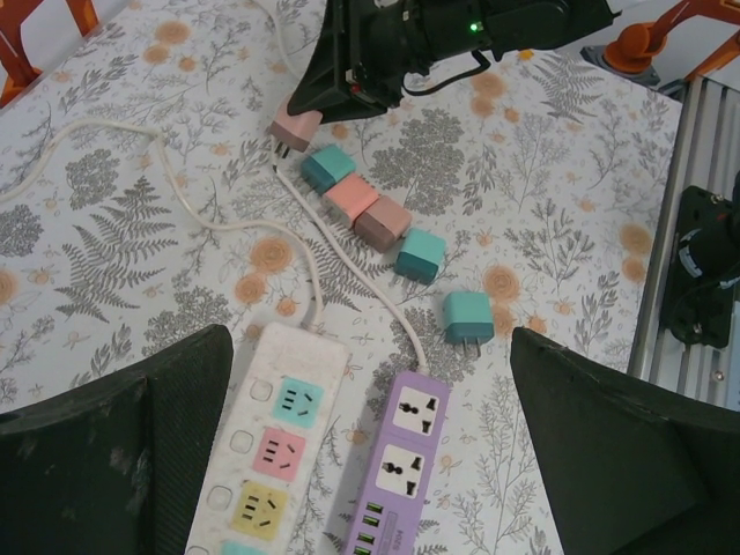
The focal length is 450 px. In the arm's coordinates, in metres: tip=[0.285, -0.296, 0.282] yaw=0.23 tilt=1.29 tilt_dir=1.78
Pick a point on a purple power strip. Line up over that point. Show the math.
Purple power strip: pixel (399, 464)
Spot straight below the gripper: (341, 426)
Offset right in the image ≈ 0.047 m
Offset up in the image ≈ -0.031 m
Image right, in the arm's axes = (cos(yaw), sin(yaw)) = (cos(0.23), sin(0.23)) = (0.974, 0.228)
Image up, in the arm's axes = (-sin(yaw), cos(yaw)) = (-0.228, 0.974)
Move = offset right · image right + offset up · image up = 0.047 · (0.974, 0.228) + (-0.031) · (-0.228, 0.974) = (0.053, -0.019) m
New position = tip + move = (0.285, -0.296) + (0.053, -0.019) = (0.338, -0.315) m
Distance to move = √(0.053² + (-0.019)²) = 0.056 m
Lined up to begin with (within 0.02 m)? 0.056 ≥ 0.02, so no
